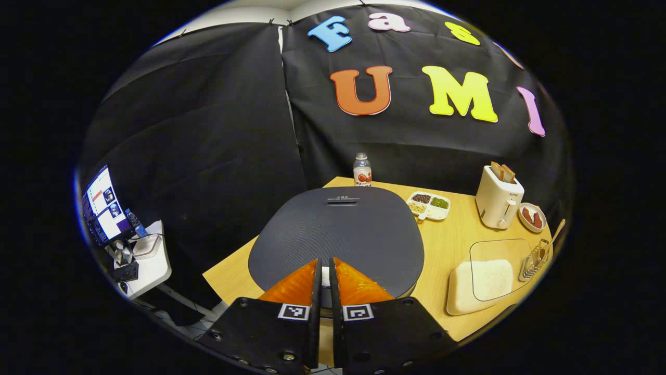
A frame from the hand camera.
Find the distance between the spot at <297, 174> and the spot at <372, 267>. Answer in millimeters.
878 mm
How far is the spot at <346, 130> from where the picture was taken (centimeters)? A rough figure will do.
71 cm
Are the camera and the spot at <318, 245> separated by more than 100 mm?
yes
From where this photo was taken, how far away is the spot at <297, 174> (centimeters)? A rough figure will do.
96 cm
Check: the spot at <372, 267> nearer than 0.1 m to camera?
no
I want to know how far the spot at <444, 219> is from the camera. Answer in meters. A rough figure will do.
0.41 m
